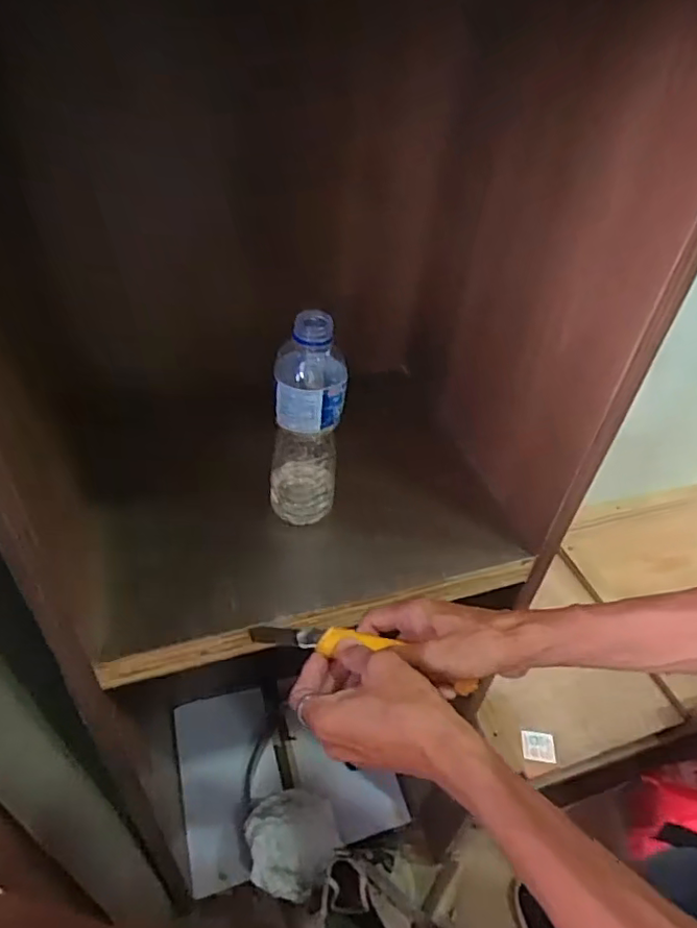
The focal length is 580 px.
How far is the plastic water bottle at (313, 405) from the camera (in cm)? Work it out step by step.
Opposite edges: (313, 309), (305, 526)
Physical size: about 18.6 cm
Apparent size = sqrt((313 - 305)^2 + (526 - 309)^2) = 217 px
Depth = focal length * physical size / apparent size = 580 * 18.6 / 217 = 49.7 cm
